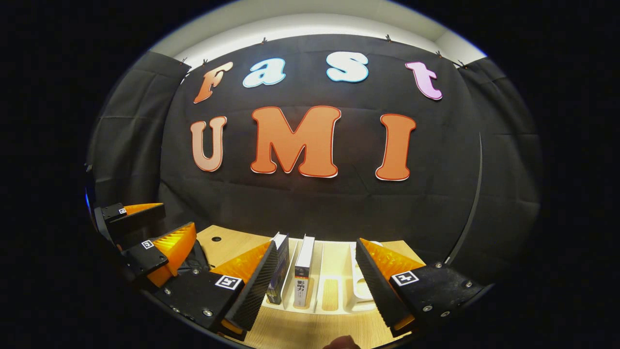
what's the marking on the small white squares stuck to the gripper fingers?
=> black tag-style pattern
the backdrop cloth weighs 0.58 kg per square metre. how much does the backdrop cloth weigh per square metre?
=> it weighs 0.58 kg per square metre.
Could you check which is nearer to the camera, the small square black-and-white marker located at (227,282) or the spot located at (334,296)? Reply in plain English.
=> The small square black-and-white marker, I think.
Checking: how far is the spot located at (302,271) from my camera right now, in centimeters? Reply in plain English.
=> Depth: 25.0 centimetres.
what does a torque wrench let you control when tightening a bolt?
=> how much torque is applied
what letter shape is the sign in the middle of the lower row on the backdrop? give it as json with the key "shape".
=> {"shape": "M"}
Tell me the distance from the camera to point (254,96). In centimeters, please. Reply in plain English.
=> It's about 55.4 centimetres away.
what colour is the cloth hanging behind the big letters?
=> the cloth is black.
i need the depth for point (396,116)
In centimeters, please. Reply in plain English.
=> About 49.0 centimetres from the camera.
